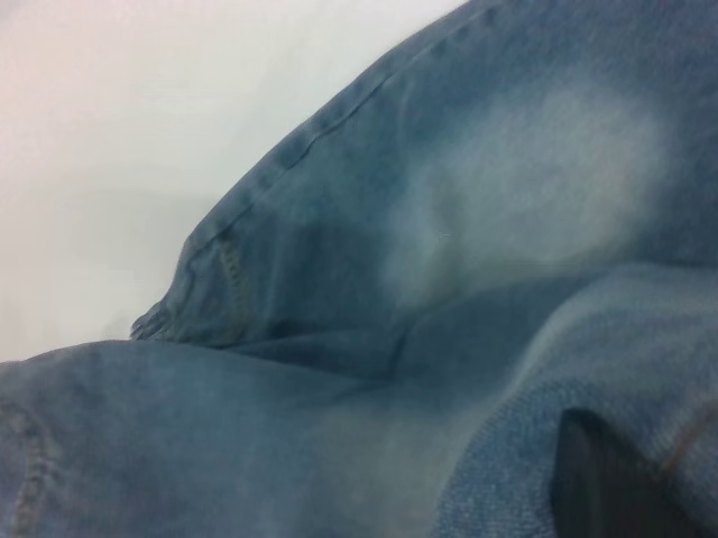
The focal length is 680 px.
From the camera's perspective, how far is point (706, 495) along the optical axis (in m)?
0.106

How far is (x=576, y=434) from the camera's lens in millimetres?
116

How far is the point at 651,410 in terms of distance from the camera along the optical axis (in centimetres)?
11.6

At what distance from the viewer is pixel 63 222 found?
1.991ft

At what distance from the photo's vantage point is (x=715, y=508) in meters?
0.104

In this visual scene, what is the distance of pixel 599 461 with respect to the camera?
0.339 ft

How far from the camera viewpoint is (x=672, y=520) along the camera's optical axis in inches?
3.51

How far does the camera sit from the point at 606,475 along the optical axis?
0.326 ft

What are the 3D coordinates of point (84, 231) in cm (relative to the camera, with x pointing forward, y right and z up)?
(58.6, -22.9, 3.8)

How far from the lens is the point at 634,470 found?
10.3cm
